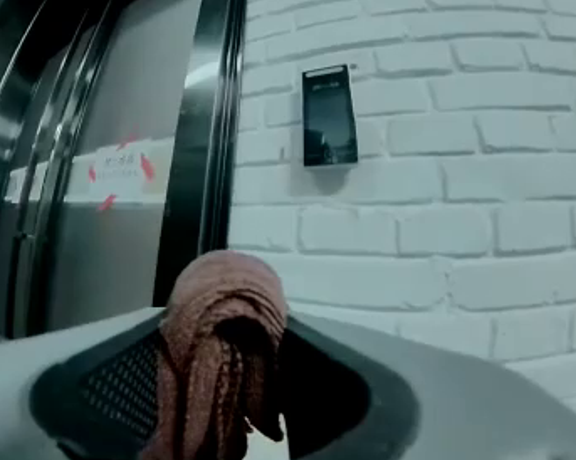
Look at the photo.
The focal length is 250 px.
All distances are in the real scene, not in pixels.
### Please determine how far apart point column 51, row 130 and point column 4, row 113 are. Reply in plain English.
roughly 37.6 in

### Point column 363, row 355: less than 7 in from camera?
yes

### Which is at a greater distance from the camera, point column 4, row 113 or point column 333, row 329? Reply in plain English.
My answer is point column 4, row 113.

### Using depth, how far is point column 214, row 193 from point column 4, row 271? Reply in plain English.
That's roughly 60.9 in.

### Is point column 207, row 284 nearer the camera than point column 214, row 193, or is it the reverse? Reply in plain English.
Should be point column 207, row 284.

